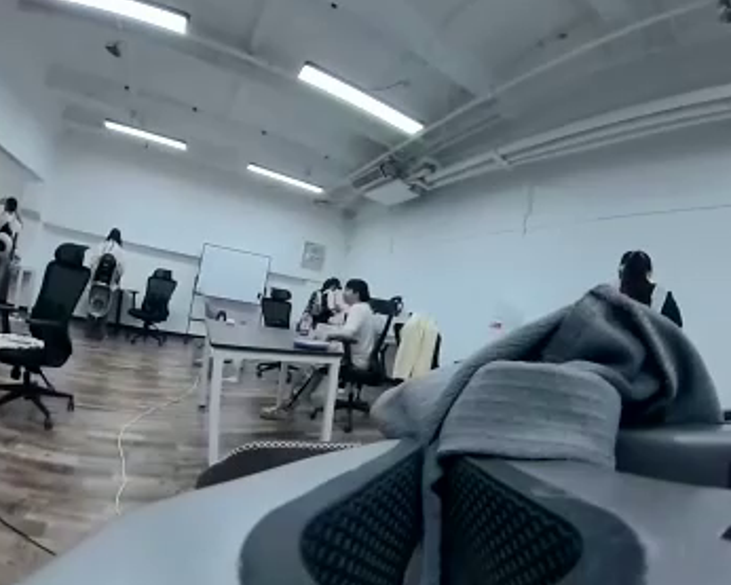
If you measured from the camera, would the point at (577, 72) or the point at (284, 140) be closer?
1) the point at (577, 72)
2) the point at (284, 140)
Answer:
1) the point at (577, 72)
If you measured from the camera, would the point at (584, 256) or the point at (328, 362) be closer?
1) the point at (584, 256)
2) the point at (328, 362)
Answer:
2) the point at (328, 362)
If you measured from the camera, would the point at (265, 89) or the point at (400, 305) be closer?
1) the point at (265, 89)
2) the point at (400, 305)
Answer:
2) the point at (400, 305)
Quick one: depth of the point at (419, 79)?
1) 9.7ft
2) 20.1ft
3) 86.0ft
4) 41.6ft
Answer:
1) 9.7ft
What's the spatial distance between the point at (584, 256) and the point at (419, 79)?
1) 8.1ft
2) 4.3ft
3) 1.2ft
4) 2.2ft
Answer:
1) 8.1ft
